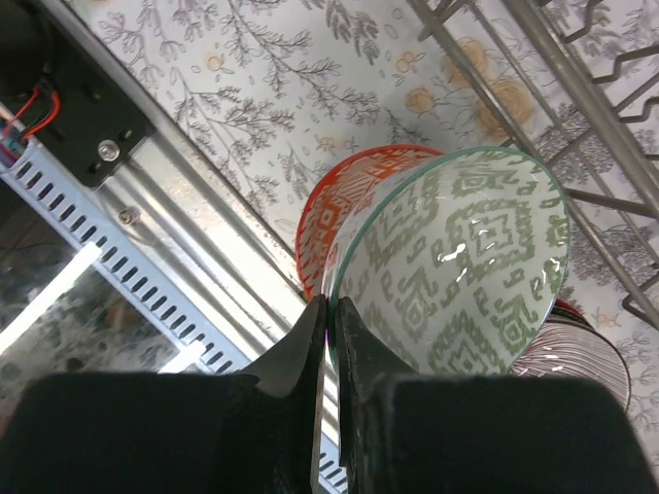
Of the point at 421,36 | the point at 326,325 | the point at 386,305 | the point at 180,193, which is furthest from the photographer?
the point at 180,193

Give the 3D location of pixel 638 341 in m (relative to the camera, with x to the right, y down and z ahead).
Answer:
(0.246, 0.072, 0.320)

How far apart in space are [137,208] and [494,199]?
257 mm

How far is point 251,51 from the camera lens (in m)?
0.276

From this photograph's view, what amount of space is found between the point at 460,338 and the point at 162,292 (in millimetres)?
238

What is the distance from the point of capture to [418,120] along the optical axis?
283 mm

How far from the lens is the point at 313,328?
10.6 cm

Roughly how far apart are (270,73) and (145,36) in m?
0.090

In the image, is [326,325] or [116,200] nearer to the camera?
[326,325]

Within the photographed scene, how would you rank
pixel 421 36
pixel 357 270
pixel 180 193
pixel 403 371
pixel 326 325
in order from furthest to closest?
pixel 180 193
pixel 421 36
pixel 357 270
pixel 326 325
pixel 403 371

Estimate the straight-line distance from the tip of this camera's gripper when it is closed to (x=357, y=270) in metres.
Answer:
0.027

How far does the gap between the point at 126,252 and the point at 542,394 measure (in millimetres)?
339

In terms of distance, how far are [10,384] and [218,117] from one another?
304 mm

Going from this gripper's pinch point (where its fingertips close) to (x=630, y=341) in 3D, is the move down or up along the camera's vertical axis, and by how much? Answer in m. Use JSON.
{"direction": "down", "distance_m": 0.054}

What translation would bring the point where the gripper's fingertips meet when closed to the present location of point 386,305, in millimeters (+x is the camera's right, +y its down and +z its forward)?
(26, 7, 44)

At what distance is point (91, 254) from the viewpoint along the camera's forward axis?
12.61 inches

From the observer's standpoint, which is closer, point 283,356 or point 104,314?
point 283,356

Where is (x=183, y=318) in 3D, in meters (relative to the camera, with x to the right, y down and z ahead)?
(-0.123, 0.055, 0.332)

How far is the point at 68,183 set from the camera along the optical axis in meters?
0.306

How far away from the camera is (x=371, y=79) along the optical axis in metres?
0.277

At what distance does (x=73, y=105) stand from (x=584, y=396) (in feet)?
1.131

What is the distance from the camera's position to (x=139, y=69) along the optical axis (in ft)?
0.925

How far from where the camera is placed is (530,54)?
0.268 metres

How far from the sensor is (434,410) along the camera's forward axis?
1.25 inches

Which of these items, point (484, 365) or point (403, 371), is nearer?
point (403, 371)

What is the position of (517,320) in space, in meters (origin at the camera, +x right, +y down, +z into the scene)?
(0.090, 0.034, 0.196)

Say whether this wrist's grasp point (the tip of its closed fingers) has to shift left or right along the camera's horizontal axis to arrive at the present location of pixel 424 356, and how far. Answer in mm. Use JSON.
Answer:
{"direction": "right", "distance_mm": 46}
